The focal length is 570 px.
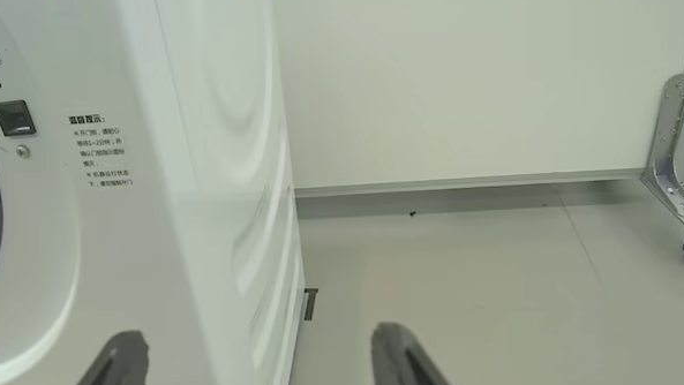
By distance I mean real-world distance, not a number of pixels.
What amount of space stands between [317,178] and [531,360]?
0.47 m

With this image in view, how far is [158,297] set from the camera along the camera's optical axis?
1.263 feet

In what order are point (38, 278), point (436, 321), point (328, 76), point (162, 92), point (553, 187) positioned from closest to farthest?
point (162, 92), point (38, 278), point (436, 321), point (328, 76), point (553, 187)

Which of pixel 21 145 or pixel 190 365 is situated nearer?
pixel 21 145

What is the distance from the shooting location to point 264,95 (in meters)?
0.63

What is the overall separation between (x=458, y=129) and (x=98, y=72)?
30.56 inches

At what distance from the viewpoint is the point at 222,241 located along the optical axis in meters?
0.45

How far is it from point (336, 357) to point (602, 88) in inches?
24.21

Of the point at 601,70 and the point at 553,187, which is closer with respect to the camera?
the point at 601,70

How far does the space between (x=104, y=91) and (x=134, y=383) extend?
262 millimetres

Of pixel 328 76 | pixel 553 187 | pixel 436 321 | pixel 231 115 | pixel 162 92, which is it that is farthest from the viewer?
pixel 553 187

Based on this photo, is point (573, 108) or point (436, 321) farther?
point (573, 108)

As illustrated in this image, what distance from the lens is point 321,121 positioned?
99.0 cm

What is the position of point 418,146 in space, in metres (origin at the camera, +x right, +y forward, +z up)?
(0.126, 1.022, 0.075)

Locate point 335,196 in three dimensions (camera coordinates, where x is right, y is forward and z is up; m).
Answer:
(-0.017, 1.150, -0.010)

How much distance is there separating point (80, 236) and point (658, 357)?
2.411 ft

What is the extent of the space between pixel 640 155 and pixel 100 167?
97.2cm

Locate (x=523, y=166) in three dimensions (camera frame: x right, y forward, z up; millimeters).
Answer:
(308, 1051, 41)

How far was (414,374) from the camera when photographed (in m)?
0.10

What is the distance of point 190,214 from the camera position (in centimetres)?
38.0

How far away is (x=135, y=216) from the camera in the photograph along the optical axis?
1.157ft

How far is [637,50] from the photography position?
975 mm

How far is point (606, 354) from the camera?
77.5 cm
